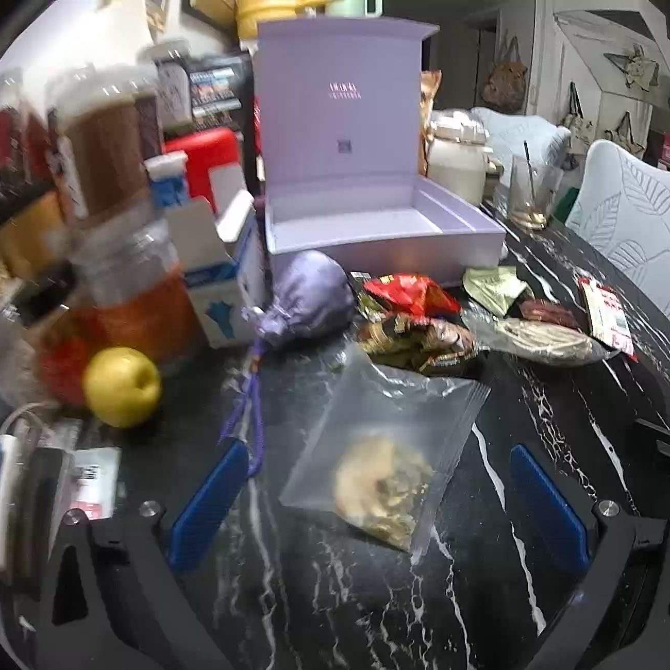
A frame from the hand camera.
The green packet at pixel 491,284 is how far from the camera in inches? The depth is 11.0 in.
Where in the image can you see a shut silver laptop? I don't see the shut silver laptop anywhere in the frame.
Where in the image can you see the yellow-green apple? 122,387
